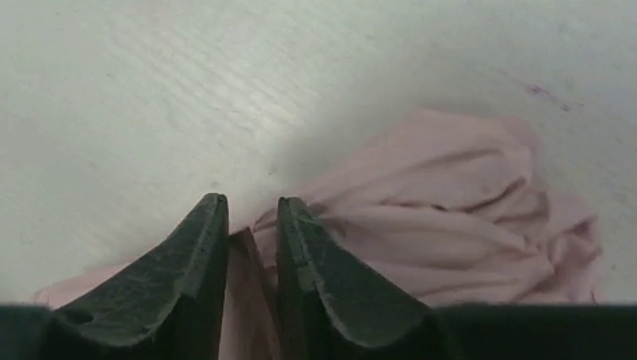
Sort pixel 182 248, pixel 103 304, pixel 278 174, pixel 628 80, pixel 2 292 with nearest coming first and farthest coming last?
1. pixel 103 304
2. pixel 182 248
3. pixel 628 80
4. pixel 278 174
5. pixel 2 292

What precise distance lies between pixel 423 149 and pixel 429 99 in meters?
0.01

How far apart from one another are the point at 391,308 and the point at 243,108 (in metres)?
0.11

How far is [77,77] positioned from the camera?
7.24 inches

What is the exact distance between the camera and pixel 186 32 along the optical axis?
17.3 cm

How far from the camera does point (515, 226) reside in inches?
6.47

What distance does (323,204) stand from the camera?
0.17 metres

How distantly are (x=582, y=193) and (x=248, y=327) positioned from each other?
99 millimetres

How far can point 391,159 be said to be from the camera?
0.542 ft

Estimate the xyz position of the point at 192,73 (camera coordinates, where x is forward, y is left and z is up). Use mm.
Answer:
(176, 38, 32)

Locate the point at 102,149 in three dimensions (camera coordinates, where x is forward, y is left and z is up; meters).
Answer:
(0.189, 0.071, 0.010)

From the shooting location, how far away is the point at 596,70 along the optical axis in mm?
154

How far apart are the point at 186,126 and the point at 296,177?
3.7 cm

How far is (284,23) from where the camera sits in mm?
166

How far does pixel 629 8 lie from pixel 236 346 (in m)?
0.14

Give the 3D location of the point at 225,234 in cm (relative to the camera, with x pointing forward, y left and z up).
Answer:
(12.9, 2.0, -1.2)

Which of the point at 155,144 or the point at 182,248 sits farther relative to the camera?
the point at 155,144

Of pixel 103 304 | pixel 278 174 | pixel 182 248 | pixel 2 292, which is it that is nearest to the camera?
pixel 103 304

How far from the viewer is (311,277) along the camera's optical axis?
9.3 centimetres

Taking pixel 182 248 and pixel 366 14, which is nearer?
pixel 182 248

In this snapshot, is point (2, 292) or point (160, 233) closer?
point (160, 233)

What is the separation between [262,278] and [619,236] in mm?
98

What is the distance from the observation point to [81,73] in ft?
0.60
